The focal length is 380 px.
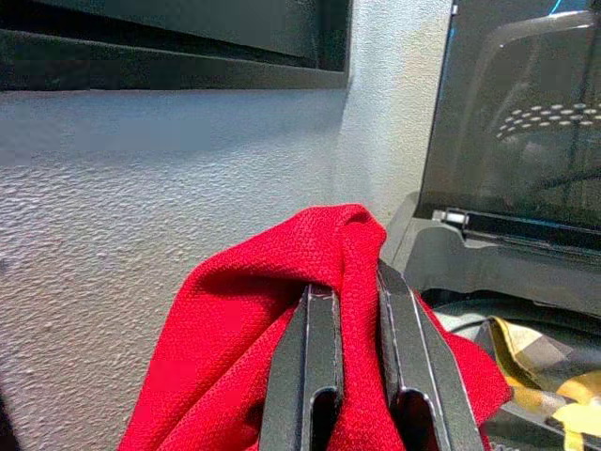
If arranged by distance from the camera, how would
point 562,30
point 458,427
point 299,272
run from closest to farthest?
point 458,427 < point 299,272 < point 562,30

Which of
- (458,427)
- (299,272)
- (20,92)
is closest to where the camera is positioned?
(458,427)

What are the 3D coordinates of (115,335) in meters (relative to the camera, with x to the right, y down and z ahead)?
(-0.133, 0.079, 0.270)

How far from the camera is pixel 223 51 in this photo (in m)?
0.366

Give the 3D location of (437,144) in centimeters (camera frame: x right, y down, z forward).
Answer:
(17.3, -10.4, 49.5)

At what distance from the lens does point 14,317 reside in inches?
8.15

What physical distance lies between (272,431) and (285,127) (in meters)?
0.450

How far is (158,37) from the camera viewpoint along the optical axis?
27.7cm

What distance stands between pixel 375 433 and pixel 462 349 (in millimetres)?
39

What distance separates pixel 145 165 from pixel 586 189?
0.494m

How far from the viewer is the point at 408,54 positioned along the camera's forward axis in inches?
27.09

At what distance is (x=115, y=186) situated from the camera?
0.247 m

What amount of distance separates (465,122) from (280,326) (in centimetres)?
45.9

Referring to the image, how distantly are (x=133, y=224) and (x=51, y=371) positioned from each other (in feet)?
0.336

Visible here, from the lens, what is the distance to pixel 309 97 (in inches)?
21.52

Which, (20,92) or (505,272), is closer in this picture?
(20,92)

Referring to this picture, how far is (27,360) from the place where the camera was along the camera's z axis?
21.7cm

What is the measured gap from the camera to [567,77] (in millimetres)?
432

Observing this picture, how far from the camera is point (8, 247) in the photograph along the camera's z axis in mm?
198

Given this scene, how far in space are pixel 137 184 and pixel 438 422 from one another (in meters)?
0.251

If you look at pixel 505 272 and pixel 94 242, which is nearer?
pixel 94 242

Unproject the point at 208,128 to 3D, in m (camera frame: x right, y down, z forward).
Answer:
(-0.083, -0.084, 0.332)
